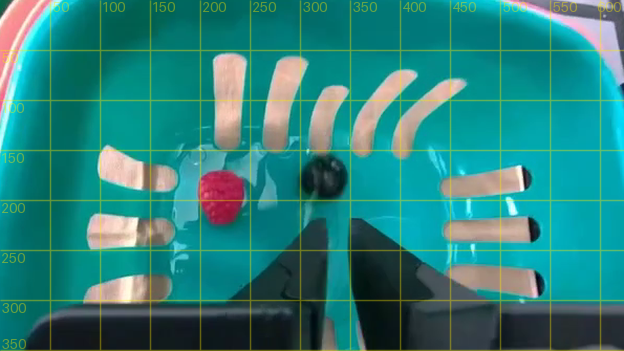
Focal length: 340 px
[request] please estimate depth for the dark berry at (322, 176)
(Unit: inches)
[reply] 7.6 in.
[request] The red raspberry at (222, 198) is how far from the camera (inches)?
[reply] 6.7 in.
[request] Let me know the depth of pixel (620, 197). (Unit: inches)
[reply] 5.3 in.
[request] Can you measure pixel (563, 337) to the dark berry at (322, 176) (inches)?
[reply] 6.3 in.
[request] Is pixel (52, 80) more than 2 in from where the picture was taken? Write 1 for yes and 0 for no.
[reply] 1
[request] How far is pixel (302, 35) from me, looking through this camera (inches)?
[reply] 5.0 in.
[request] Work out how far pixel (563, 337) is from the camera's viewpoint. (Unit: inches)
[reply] 1.4 in.
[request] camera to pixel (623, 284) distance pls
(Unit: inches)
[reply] 5.2 in.
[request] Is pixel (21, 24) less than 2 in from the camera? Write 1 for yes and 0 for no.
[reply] 0
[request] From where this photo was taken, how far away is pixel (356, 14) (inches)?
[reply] 4.6 in.
